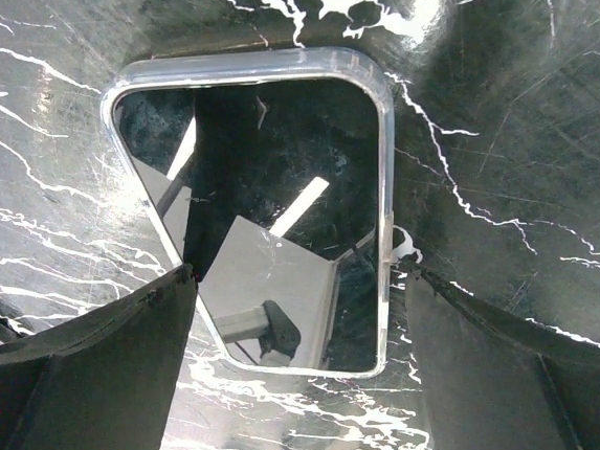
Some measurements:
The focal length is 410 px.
Prompt: What's the depth of the point at (131, 19) in this frame?
Options: 0.050m | 0.097m
Response: 0.097m

Prompt: Estimate the true distance between the point at (134, 82) and the point at (513, 104).
Options: 0.096m | 0.059m | 0.157m | 0.254m
Response: 0.096m

Prompt: How far is the point at (375, 174) from the point at (452, 280)?
Options: 0.264m | 0.065m | 0.131m
Response: 0.065m

Prompt: What depth does the camera see the point at (283, 344) at?
Options: 0.133m | 0.190m | 0.270m
Response: 0.190m

Prompt: what depth is the point at (375, 174) at
Options: 0.055m | 0.013m | 0.117m | 0.026m
Response: 0.117m

Prompt: If you stretched a string from the point at (505, 71) straight to the point at (283, 344), how long would it be?
Options: 0.311m | 0.065m | 0.142m
Response: 0.142m

Prompt: Please determine whether the point at (452, 280) is closer to the camera than the point at (505, 71).
Options: Yes | No
Response: No

